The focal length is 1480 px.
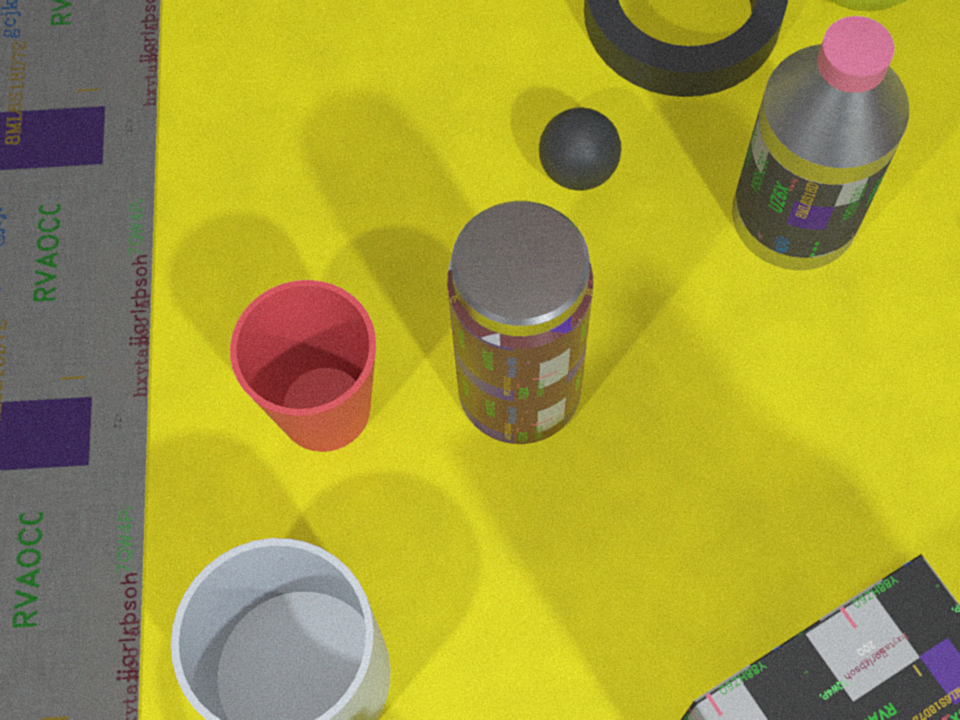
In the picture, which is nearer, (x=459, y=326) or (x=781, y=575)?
(x=459, y=326)

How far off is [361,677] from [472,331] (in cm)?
14.7

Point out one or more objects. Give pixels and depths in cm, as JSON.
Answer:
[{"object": "jar", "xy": [520, 319], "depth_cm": 59.0}, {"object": "bottle", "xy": [821, 147], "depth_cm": 65.6}]

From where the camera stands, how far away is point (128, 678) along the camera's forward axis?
4.240ft

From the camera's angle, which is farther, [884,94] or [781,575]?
[781,575]

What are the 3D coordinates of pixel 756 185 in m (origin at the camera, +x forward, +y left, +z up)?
(0.713, -0.133, 0.084)

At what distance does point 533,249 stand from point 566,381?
85 mm

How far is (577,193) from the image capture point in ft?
2.553

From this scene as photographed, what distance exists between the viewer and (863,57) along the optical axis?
2.055 feet

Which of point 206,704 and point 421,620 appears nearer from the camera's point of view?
point 206,704

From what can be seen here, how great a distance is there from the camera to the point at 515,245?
0.602 meters

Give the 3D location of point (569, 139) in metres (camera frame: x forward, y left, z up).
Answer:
(0.743, -0.045, 0.111)

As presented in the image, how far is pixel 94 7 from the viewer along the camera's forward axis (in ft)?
5.099

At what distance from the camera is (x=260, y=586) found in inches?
26.49

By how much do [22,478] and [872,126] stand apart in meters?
0.951

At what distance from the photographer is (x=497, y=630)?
69.3 centimetres

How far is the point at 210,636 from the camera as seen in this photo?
661 millimetres

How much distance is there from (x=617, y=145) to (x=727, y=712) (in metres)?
0.337
